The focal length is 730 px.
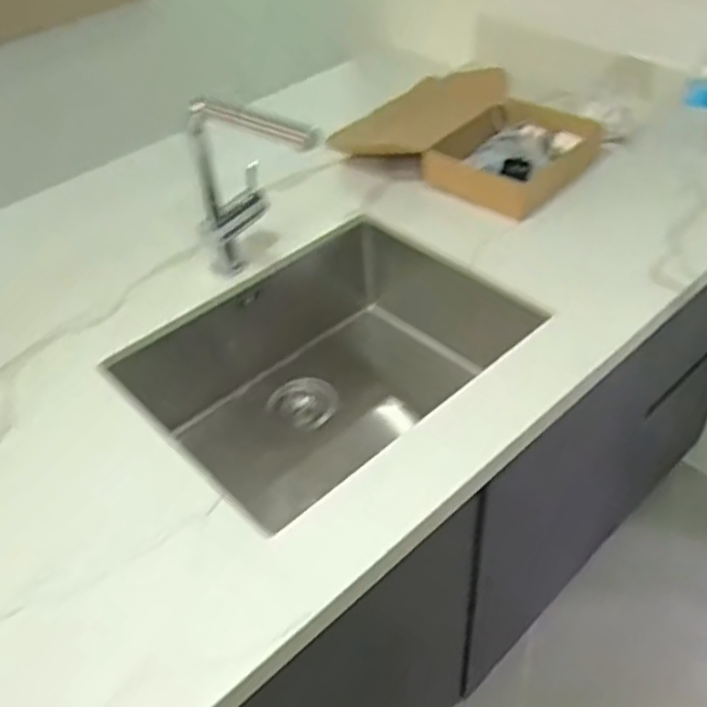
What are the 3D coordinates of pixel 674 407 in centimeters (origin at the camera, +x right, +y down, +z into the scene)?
(65.1, 11.1, 147.9)

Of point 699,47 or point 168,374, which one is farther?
point 699,47

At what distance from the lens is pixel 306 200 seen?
4.226ft

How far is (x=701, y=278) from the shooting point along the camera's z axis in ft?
3.622

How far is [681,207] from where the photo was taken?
1207 mm

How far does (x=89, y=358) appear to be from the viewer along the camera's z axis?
108.2 cm

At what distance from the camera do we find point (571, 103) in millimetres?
1529

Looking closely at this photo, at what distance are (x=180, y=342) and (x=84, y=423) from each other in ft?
0.617

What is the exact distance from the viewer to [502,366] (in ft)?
3.238

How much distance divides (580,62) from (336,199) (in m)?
0.611

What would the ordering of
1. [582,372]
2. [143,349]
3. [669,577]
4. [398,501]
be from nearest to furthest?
[398,501] → [582,372] → [143,349] → [669,577]

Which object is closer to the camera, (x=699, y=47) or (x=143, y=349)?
(x=143, y=349)

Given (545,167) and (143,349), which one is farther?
(545,167)

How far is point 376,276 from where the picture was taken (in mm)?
1412

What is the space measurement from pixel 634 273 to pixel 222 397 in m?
0.709

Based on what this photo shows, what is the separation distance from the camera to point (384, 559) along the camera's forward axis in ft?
2.643

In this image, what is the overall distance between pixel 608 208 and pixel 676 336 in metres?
0.260

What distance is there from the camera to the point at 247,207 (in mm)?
1208

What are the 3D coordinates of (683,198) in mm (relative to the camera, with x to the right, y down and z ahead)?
(549, -258, 1213)

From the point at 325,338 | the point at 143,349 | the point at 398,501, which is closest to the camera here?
the point at 398,501

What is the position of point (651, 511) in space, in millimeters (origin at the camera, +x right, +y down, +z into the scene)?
(673, 357, 1645)

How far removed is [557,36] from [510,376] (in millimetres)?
883

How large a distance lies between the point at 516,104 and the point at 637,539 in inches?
38.04
